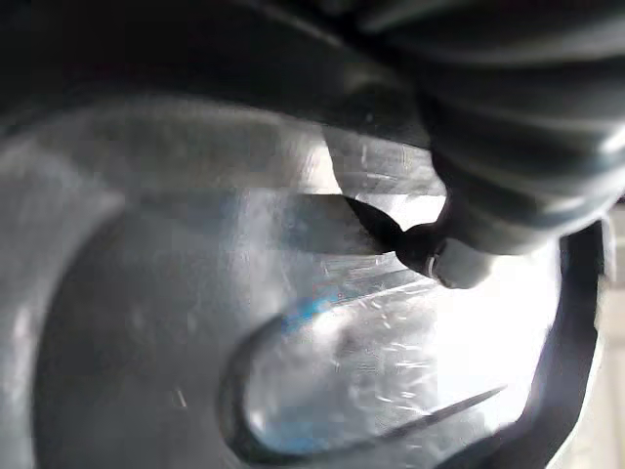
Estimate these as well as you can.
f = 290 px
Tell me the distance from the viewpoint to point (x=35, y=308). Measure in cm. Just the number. 6.1
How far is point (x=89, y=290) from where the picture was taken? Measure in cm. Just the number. 6.6
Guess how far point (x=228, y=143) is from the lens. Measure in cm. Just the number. 6.9
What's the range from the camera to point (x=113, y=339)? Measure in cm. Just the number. 7.0
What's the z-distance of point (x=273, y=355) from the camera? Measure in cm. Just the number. 8.7
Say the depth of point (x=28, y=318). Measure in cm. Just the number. 6.0
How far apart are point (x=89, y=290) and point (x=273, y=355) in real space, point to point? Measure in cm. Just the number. 4.9
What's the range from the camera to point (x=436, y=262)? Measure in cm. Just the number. 7.5
